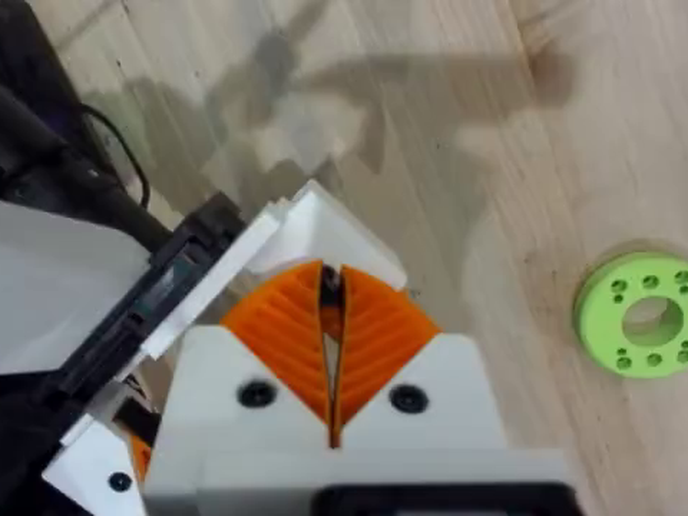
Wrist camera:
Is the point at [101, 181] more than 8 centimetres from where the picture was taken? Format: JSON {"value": true}
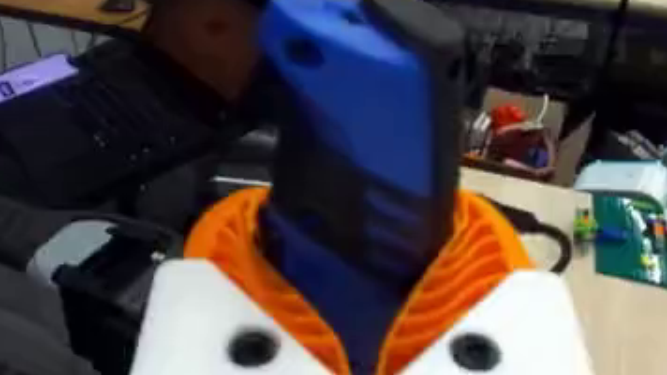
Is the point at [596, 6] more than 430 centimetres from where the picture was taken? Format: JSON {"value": false}
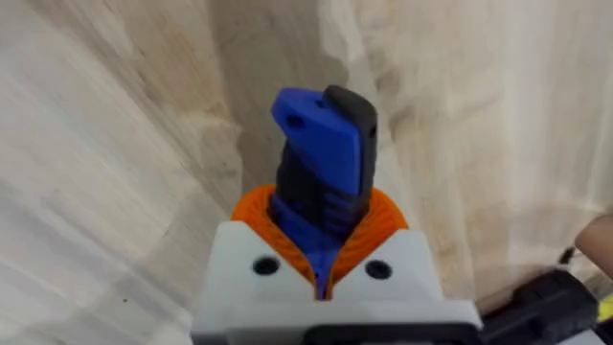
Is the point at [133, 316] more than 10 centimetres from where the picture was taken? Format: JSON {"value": true}
